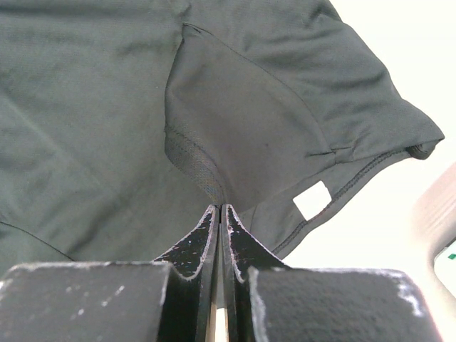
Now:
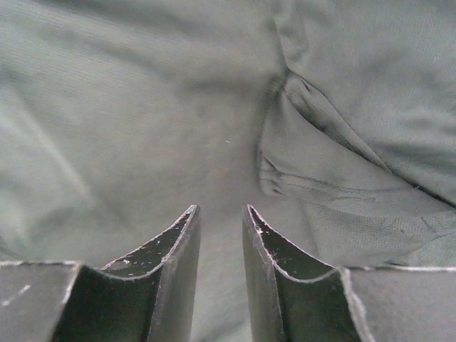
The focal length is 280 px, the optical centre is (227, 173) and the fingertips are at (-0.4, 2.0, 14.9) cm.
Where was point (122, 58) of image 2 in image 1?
[66, 42]
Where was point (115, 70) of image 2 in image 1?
[65, 53]
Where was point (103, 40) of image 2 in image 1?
[52, 34]
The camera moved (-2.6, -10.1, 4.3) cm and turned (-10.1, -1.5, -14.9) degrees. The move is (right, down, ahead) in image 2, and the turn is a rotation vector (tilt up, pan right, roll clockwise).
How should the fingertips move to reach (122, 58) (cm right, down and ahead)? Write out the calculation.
In image 1: (66, 42)
Lens distortion: small
With the camera's turn undone = (66, 42) rotated by (10.1, 1.5, 14.9) degrees = (107, -64)
Disparity in y = -64 - 58 = -122 px
Pixels from centre = -64 - 173 = -237 px
Depth = (focal length · move down - pixels from centre · move ahead) / disparity = (280 · (-10.1) - (-237) · 4.3) / (-122) = (-2828 - (-1019.1)) / (-122) = -1808.9 / (-122) = 14.8 cm
Right of the camera = (x - centre x) · depth / focal length = (122 - 227) · 14.8 / 280 = -5.5 cm
Down from the camera = (y - centre y) · depth / focal length = (58 - 173) · 14.8 / 280 = -6.1 cm
Offset = (right, down, depth) - fingertips = (-5.5, -6.1, 14.8) - (-0.4, 2.0, 14.9) = (-5.1, -8.1, -0.1) cm
Between the fingers? no
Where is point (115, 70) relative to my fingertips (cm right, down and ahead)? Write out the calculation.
In image 1: (65, 53)
Lens distortion: small
With the camera's turn undone = (65, 53) rotated by (10.1, 1.5, 14.9) degrees = (103, -51)
Disparity in y = -51 - 70 = -121 px
Pixels from centre = -51 - 173 = -224 px
Depth = (focal length · move down - pixels from centre · move ahead) / disparity = (280 · (-10.1) - (-224) · 4.3) / (-121) = (-2828 - (-963.2)) / (-121) = -1864.8 / (-121) = 15.4 cm
Right of the camera = (x - centre x) · depth / focal length = (115 - 227) · 15.4 / 280 = -6.2 cm
Down from the camera = (y - centre y) · depth / focal length = (70 - 173) · 15.4 / 280 = -5.7 cm
Offset = (right, down, depth) - fingertips = (-6.2, -5.7, 15.4) - (-0.4, 2.0, 14.9) = (-5.8, -7.7, 0.5) cm
Between the fingers? no
